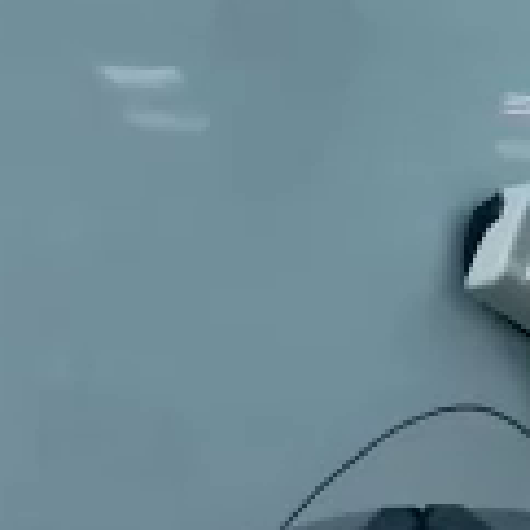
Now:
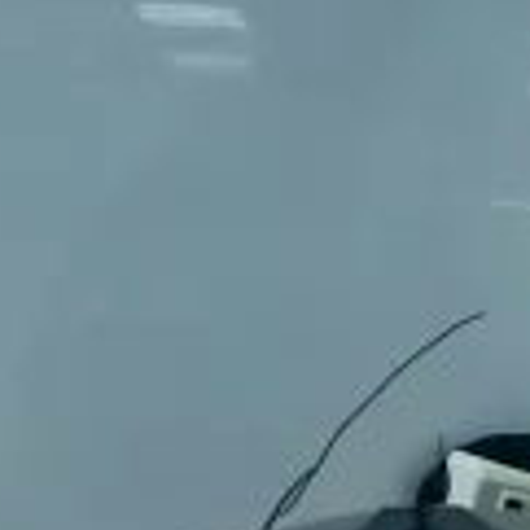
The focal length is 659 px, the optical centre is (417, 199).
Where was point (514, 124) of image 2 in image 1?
[470, 187]
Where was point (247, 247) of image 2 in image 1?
[188, 321]
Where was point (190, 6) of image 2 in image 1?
[131, 67]
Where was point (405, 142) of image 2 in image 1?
[355, 208]
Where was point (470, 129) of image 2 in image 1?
[424, 193]
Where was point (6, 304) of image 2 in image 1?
out of view
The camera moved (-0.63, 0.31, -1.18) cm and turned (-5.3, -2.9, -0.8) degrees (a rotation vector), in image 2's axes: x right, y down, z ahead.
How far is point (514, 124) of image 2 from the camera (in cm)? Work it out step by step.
In image 1: (470, 187)
Lens distortion: small
Corrected for the turn = (470, 187) rotated by (5.3, 2.9, 0.8) degrees = (505, 126)
Shift in x = 505 - 514 = -9 px, too small to triangulate
Depth by eye ≈ 31.5 cm
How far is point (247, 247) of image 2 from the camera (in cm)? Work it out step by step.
In image 1: (188, 321)
Lens distortion: too large to triangulate
Depth by eye ≈ 24.9 cm
